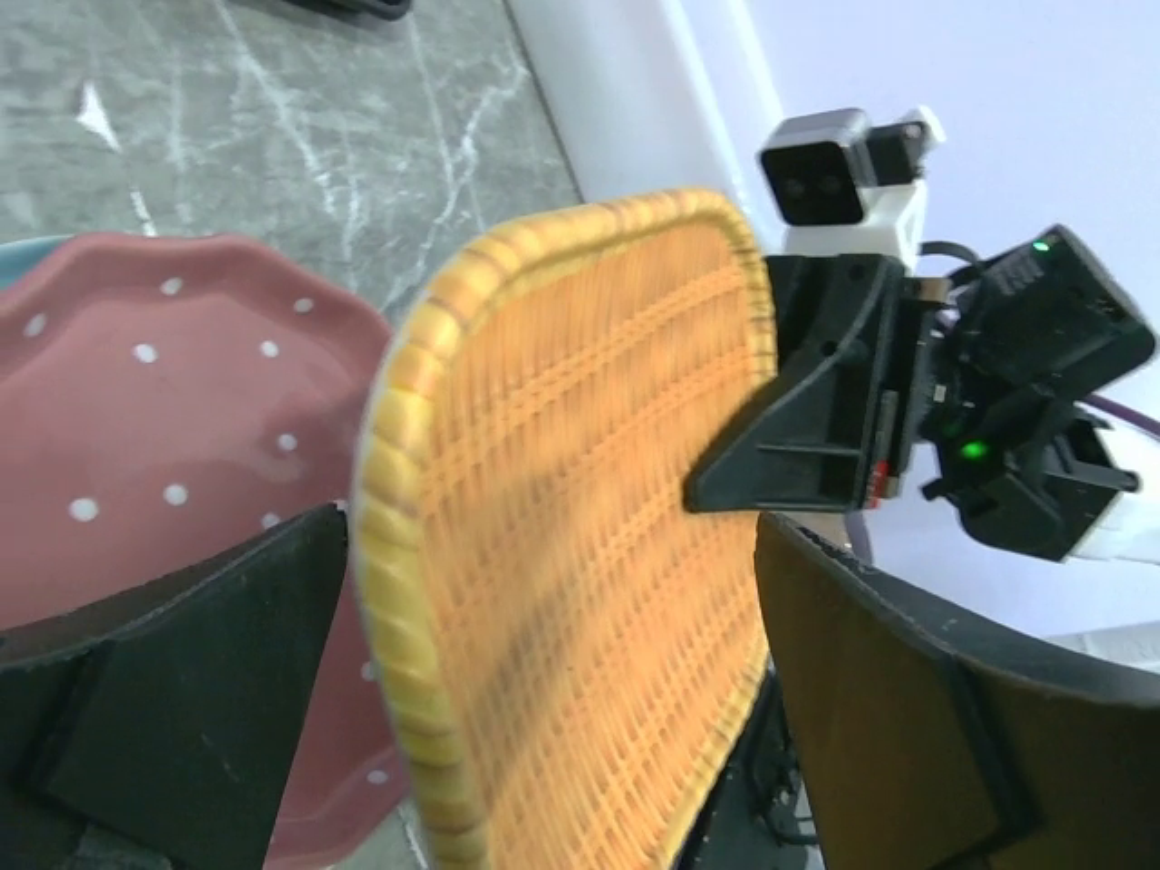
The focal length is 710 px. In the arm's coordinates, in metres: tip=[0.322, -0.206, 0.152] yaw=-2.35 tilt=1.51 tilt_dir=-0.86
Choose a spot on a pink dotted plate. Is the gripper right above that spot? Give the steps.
Pink dotted plate: pixel (187, 379)
Where the gripper would land: (502, 539)
Offset right in the image ≈ -0.036 m
Offset up in the image ≈ 0.070 m
Image right, in the arm's axes = (cos(yaw), sin(yaw)) = (cos(-2.35), sin(-2.35)) = (-0.703, -0.711)
Image up, in the arm's axes = (-sin(yaw), cos(yaw)) = (0.711, -0.703)
Move = offset right × image right + offset up × image up = -0.036 × (-0.703, -0.711) + 0.070 × (0.711, -0.703) = (0.075, -0.024) m
New position = tip + move = (0.322, -0.206) + (0.075, -0.024) = (0.397, -0.230) m
Length of the move = √(0.075² + (-0.024)²) = 0.079 m
Lined up (within 0.02 m)? 0.079 ≥ 0.02, so no
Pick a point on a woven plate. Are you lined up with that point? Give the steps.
Woven plate: pixel (566, 624)
Where the gripper would land: (502, 539)
Offset right in the image ≈ 0.041 m
Offset up in the image ≈ -0.004 m
Image right, in the arm's axes = (cos(yaw), sin(yaw)) = (cos(-2.35), sin(-2.35)) = (-0.703, -0.711)
Image up, in the arm's axes = (-sin(yaw), cos(yaw)) = (0.711, -0.703)
Move = offset right × image right + offset up × image up = 0.041 × (-0.703, -0.711) + (-0.004) × (0.711, -0.703) = (-0.032, -0.026) m
New position = tip + move = (0.322, -0.206) + (-0.032, -0.026) = (0.290, -0.232) m
Length of the move = √((-0.032)² + (-0.026)²) = 0.041 m
Lined up (within 0.02 m)? 0.041 ≥ 0.02, so no
